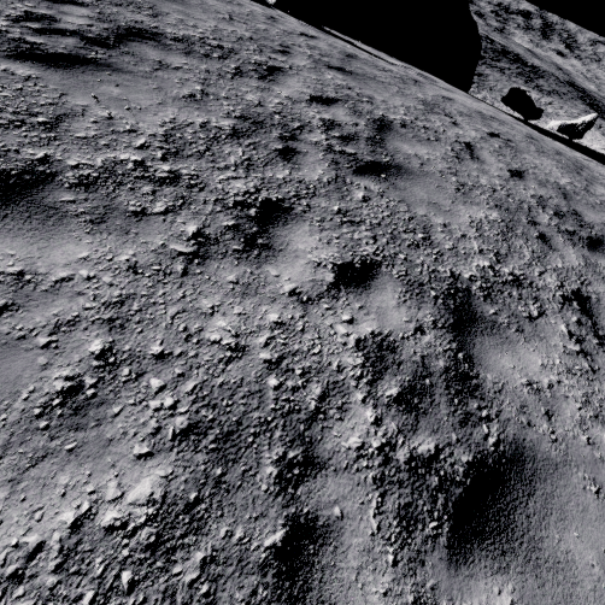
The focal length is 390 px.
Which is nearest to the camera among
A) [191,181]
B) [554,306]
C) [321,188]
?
[191,181]

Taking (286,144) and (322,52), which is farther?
(322,52)

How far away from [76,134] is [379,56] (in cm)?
1216

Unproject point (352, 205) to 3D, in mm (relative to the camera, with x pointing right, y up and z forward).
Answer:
(565, 1143, 4466)

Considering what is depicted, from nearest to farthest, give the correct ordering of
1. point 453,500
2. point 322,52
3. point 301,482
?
point 301,482
point 453,500
point 322,52

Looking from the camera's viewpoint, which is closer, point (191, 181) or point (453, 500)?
point (453, 500)

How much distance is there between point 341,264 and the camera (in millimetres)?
3683

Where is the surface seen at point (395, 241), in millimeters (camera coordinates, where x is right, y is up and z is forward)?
(1017, 691, 4317)

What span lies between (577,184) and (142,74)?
921 cm

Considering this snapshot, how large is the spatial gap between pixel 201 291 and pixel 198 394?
82cm

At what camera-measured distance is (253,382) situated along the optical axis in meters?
2.54

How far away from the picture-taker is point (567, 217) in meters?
7.05

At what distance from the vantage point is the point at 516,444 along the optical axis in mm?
3104

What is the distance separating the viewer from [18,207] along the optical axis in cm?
264

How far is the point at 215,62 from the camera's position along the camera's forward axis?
568 cm

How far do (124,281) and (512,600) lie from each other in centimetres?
302

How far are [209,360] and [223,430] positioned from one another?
1.51 feet

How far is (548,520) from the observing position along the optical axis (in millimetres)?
2787

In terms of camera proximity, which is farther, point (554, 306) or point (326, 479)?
point (554, 306)

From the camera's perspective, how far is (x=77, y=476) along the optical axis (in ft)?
6.06

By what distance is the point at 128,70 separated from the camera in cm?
450

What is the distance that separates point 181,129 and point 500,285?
404 centimetres

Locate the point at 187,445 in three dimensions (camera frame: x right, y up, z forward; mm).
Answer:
(-641, -777, 2138)
